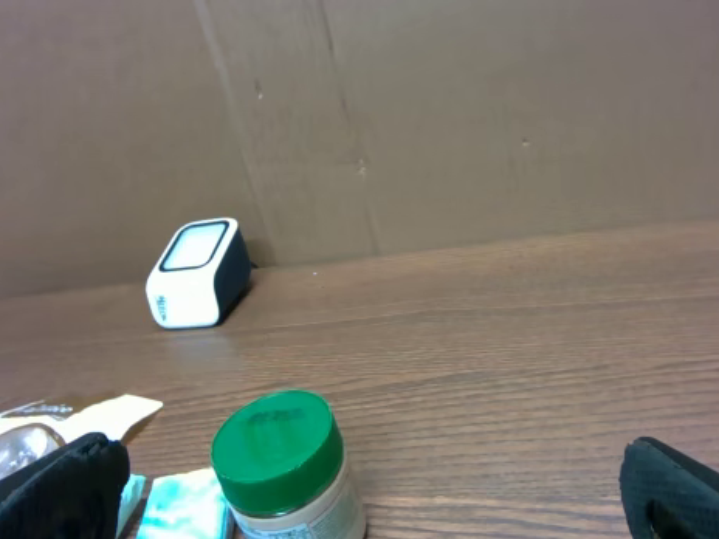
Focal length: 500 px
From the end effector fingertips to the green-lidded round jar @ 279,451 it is 17.1 centimeters.
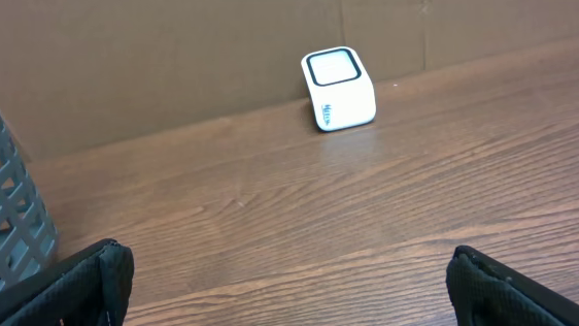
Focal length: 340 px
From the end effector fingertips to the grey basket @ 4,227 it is 29.6 centimeters.
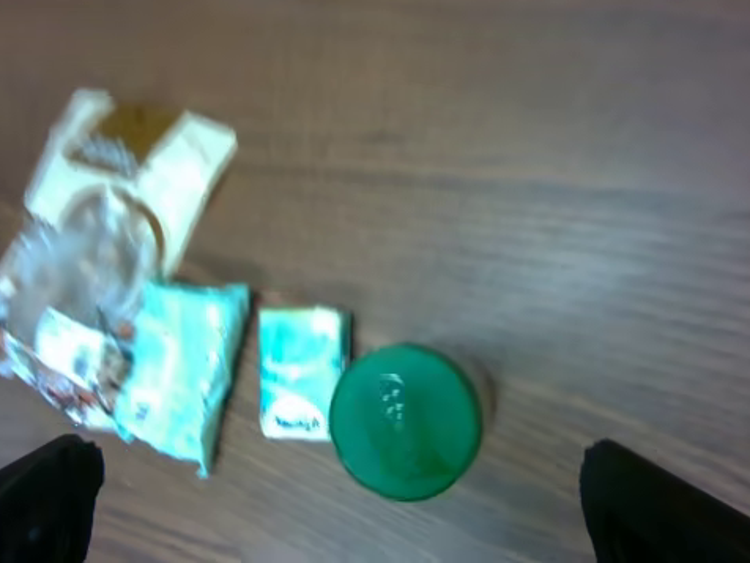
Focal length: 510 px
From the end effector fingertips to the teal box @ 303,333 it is 20.4 centimeters.
